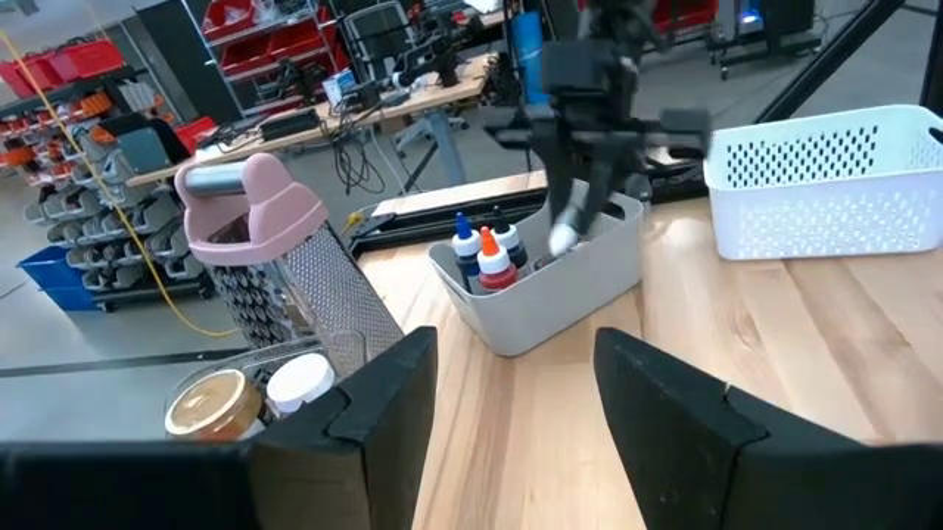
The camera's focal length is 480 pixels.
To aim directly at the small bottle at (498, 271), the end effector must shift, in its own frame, down.
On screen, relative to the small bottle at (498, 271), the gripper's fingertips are lower.
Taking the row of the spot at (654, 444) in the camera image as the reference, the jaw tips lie above it.
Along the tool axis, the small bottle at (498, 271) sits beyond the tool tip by 297 mm.
